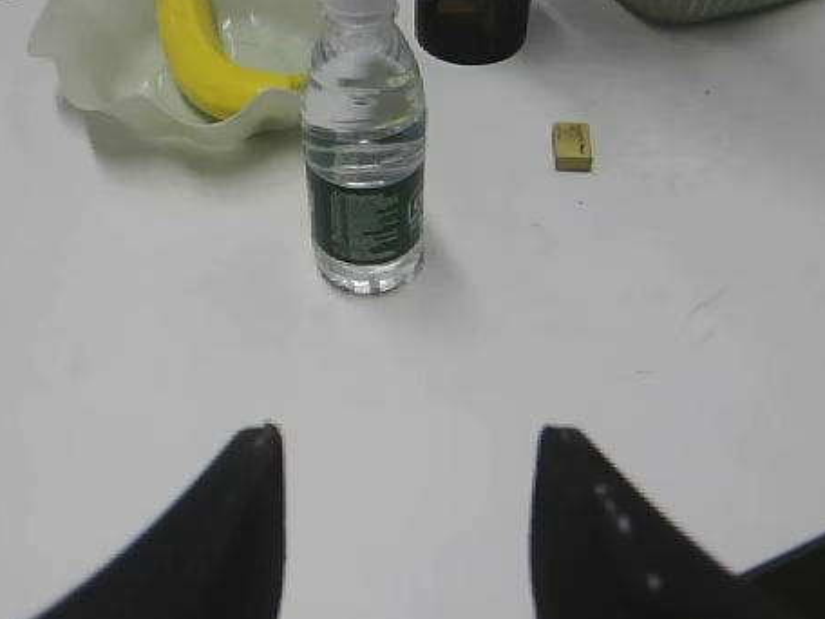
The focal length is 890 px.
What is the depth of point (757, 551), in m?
0.36
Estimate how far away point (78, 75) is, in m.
0.53
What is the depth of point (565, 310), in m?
0.45
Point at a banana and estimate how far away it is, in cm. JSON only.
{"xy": [218, 85], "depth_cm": 53.0}
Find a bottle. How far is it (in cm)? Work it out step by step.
Position in the image: (362, 113)
Opposite edges: (303, 123), (424, 123)
Span in the image = 424 - 303 = 121 px
Actual span ≈ 5.3 cm
Distance = focal length * actual span / span in the image = 890 * 5.3 / 121 = 39.0 cm
